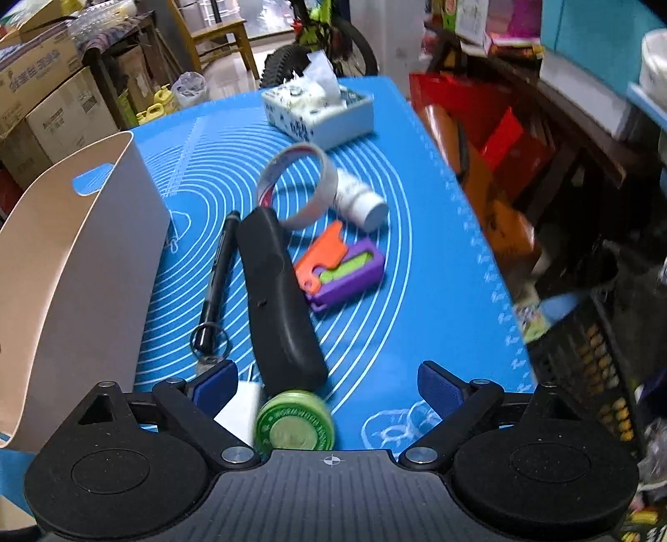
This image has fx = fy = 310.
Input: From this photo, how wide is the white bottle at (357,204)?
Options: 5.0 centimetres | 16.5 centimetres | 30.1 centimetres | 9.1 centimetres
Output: 5.0 centimetres
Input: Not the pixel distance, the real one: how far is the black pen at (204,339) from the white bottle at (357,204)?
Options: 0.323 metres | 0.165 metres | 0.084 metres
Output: 0.165 metres
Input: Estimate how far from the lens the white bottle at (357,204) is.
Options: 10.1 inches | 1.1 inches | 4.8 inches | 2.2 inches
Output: 10.1 inches
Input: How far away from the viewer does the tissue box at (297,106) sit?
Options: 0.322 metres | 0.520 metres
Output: 0.322 metres
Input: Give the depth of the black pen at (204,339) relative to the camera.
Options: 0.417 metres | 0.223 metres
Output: 0.223 metres
